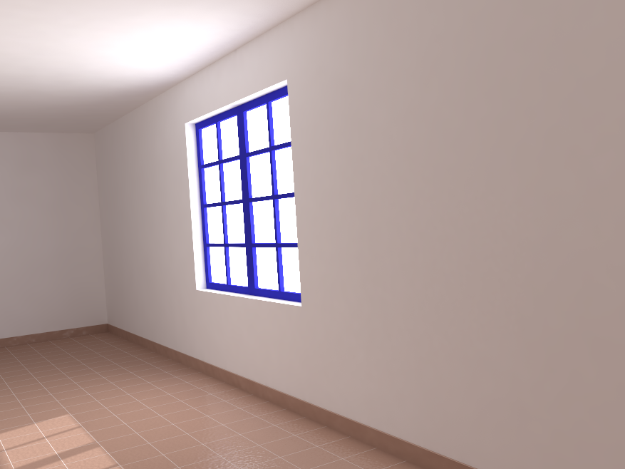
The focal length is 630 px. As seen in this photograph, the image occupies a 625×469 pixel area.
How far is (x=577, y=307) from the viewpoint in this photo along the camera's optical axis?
92.6 inches

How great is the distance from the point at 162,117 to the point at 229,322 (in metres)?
2.12

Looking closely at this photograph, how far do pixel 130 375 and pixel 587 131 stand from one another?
14.4 feet

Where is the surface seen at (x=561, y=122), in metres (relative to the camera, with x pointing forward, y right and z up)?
(2.35, 0.93, 0.42)

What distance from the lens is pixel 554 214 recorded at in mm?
2410

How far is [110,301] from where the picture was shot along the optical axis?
25.6ft

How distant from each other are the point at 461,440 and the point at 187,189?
3367 mm

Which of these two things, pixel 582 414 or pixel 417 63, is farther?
pixel 417 63

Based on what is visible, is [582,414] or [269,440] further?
[269,440]

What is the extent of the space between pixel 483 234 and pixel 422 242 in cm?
38

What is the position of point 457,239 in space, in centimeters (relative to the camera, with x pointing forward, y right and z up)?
(283, 65, -2)

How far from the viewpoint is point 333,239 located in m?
3.65

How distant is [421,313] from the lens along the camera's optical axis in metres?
3.07

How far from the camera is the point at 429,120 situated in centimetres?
293

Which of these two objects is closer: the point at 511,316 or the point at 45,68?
the point at 511,316

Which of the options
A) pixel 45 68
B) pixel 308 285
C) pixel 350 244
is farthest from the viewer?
pixel 45 68

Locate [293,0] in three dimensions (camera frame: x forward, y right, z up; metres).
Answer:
(3.57, -0.11, 1.32)

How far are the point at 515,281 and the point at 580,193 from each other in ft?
1.51

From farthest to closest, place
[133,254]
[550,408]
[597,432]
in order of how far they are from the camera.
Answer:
[133,254] → [550,408] → [597,432]

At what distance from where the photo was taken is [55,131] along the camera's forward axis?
756cm

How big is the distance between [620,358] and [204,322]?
3.71 metres

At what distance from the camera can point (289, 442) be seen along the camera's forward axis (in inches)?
141

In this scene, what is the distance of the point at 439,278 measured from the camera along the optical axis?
2.95 meters
